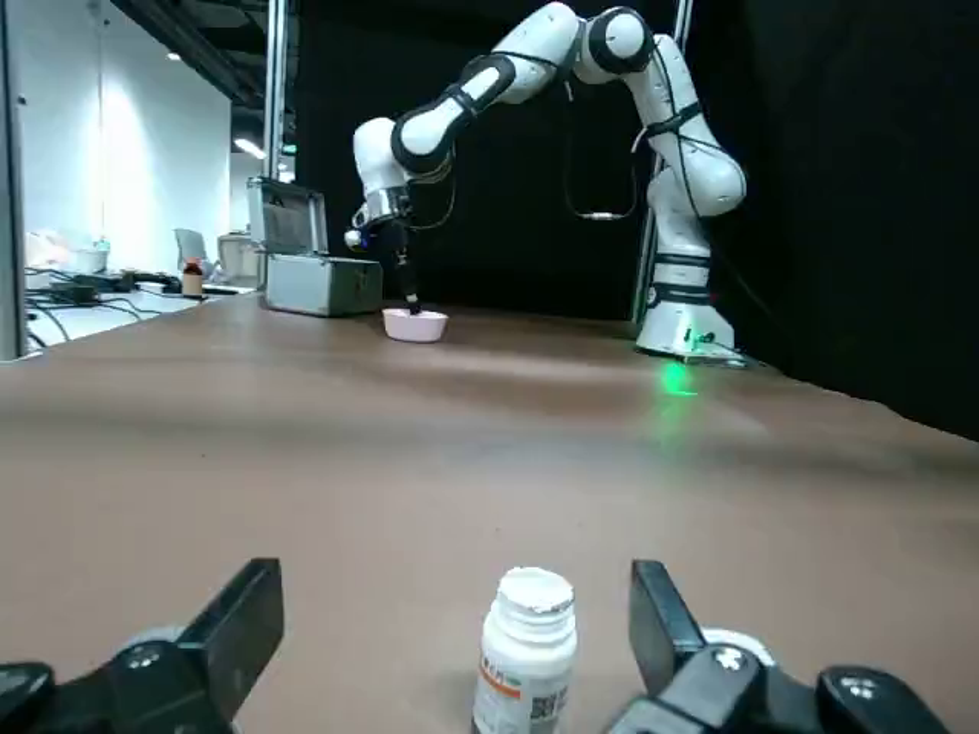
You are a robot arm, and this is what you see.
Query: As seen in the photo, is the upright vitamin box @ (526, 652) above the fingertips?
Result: No.
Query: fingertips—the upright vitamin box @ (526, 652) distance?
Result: ~6.3 centimeters.
